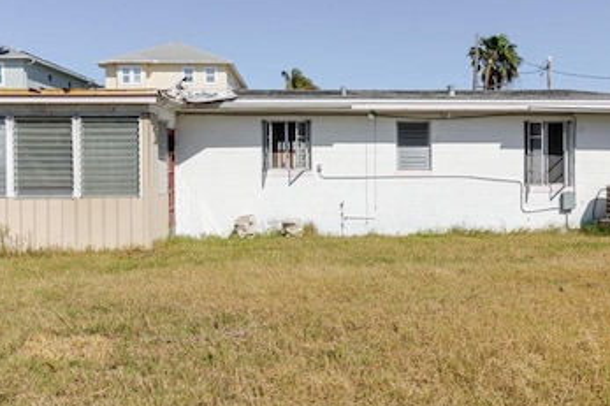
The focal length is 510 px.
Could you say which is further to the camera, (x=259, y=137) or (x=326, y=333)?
(x=259, y=137)

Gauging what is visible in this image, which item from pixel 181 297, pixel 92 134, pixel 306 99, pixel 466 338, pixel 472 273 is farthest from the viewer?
pixel 306 99

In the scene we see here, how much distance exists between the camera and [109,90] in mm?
7682

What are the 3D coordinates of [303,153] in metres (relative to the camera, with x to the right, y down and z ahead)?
(-0.04, -1.02, 10.33)

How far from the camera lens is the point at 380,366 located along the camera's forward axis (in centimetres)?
385

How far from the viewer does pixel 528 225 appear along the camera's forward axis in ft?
35.5

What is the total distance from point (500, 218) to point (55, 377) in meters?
9.14

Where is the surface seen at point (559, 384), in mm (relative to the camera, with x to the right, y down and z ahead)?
(1656, 1155, 3559)

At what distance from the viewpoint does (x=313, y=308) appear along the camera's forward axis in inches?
206

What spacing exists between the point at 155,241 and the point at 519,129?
750cm

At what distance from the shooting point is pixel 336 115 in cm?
1014

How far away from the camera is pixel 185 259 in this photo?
788 centimetres

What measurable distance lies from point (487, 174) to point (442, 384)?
783cm

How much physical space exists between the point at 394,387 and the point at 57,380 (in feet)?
7.45

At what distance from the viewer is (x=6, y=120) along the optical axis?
787cm

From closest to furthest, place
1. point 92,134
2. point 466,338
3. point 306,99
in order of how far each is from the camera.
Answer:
point 466,338 < point 92,134 < point 306,99

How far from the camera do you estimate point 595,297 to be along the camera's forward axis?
18.4 feet

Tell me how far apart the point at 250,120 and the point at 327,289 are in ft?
16.5

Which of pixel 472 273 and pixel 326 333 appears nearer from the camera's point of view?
pixel 326 333

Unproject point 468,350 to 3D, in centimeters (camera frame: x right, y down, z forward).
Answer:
(123, 109, 409)

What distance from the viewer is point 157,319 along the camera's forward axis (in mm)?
4966

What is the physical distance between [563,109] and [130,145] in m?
8.25

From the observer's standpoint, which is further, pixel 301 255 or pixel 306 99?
pixel 306 99
